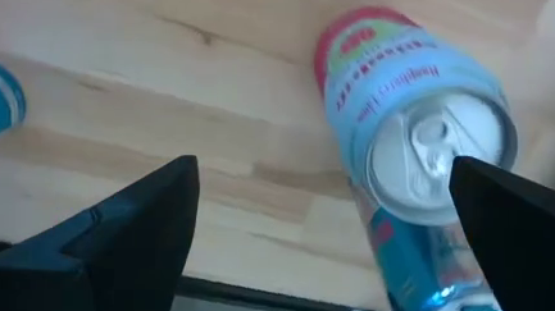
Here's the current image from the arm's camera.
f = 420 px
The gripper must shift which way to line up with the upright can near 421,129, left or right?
right
